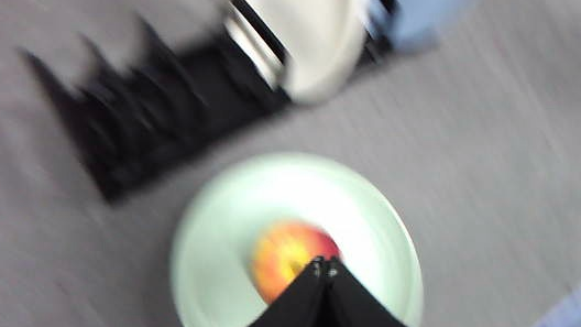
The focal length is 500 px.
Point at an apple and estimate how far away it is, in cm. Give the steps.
Location: (287, 251)
Edges: (253, 276), (320, 229)
Span in pixels = √((320 - 253)² + (276 - 229)²) = 82 px
True span ≈ 6.4 cm
Depth = focal length × true span / span in pixels = 500 × 6.4 / 82 = 39.0 cm
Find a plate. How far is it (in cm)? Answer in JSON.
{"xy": [373, 228], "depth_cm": 45.0}
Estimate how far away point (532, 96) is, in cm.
56.7
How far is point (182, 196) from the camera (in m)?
0.463
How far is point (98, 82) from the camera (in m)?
0.470
